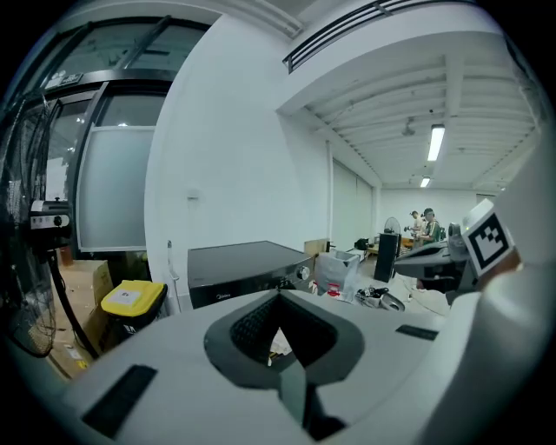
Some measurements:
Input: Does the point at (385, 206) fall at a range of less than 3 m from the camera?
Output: no
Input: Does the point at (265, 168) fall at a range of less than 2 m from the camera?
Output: yes
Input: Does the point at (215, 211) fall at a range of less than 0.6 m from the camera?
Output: no
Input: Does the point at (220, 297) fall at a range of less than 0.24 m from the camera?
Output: no
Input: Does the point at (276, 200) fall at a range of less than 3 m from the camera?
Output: yes
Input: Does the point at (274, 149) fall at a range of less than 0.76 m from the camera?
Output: no
